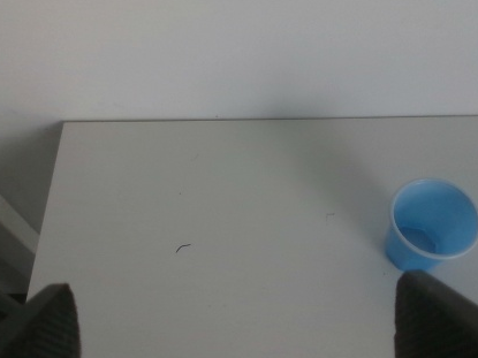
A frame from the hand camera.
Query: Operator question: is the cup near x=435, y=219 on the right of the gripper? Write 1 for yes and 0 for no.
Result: 1
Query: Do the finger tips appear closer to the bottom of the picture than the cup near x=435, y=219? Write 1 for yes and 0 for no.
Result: 1
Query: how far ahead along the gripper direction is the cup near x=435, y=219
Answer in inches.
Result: 13.0
